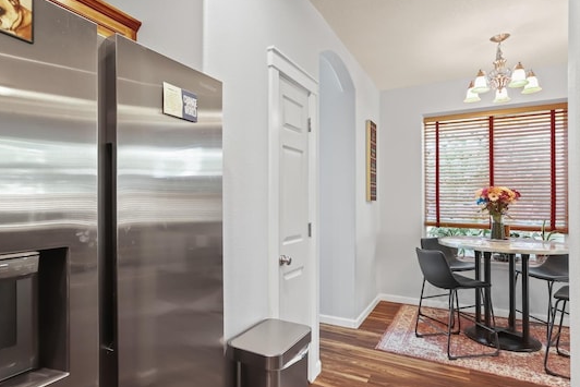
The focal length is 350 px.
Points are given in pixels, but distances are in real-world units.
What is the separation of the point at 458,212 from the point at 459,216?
2.1 inches

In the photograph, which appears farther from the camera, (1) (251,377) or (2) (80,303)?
(1) (251,377)

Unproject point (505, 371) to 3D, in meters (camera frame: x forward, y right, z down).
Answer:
(2.74, 1.63, 1.35)

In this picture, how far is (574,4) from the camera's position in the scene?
1225 mm

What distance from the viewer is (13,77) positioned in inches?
26.7

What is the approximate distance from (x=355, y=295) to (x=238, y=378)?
2.23m

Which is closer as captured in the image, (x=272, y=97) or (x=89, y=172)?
(x=89, y=172)

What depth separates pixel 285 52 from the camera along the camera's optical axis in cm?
225

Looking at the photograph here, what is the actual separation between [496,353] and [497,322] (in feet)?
3.34

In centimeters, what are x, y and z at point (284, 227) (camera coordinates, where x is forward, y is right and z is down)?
(221, -4, 21)

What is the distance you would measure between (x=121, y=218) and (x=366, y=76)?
3.71 m

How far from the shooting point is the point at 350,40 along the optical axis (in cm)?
326

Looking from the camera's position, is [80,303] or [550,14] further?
[550,14]

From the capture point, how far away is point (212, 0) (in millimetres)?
1562

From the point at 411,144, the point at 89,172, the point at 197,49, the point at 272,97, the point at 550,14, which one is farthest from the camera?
the point at 411,144

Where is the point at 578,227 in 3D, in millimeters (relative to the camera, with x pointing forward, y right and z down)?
(1182, 928, 110)

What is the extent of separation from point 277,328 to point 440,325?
101 inches

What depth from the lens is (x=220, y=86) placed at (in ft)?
4.66

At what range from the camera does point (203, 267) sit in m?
1.28

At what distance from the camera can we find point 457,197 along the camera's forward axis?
172 inches

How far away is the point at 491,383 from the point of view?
2.56 metres

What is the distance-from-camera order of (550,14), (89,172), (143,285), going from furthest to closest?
(550,14) > (143,285) > (89,172)

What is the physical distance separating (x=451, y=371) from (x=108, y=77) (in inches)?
118
